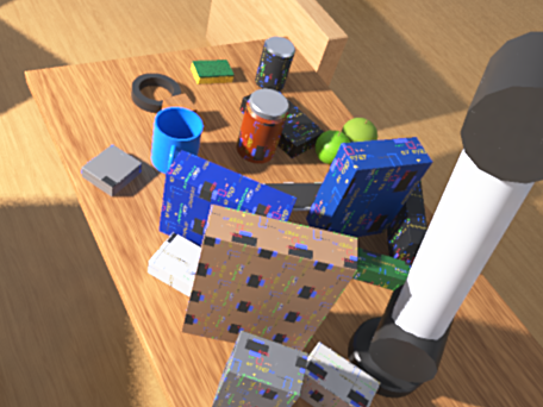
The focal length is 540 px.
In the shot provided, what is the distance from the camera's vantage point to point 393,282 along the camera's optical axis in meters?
1.00

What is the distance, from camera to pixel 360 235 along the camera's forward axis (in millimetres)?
1085

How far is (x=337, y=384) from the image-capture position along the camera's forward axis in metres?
0.80

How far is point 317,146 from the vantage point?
1.18 metres

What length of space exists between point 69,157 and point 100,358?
0.69 metres

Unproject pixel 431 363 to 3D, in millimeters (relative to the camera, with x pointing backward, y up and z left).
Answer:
(-779, -234, -234)

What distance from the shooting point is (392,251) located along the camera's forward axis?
1.06 meters

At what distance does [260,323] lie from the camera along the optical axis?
2.677 feet

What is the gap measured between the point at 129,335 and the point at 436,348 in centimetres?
101.4

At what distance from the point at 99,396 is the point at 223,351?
722 mm

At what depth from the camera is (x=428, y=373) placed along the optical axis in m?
0.80

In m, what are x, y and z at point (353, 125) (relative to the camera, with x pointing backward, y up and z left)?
(-1.200, 0.171, -0.179)

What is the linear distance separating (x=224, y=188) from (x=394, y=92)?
1.95m

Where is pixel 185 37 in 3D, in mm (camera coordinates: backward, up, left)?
(-2509, 762, 398)

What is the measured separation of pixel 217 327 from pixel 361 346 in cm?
24.5

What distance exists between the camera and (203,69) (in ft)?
4.17

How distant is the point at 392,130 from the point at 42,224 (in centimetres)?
152.4

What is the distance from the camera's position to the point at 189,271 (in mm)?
901
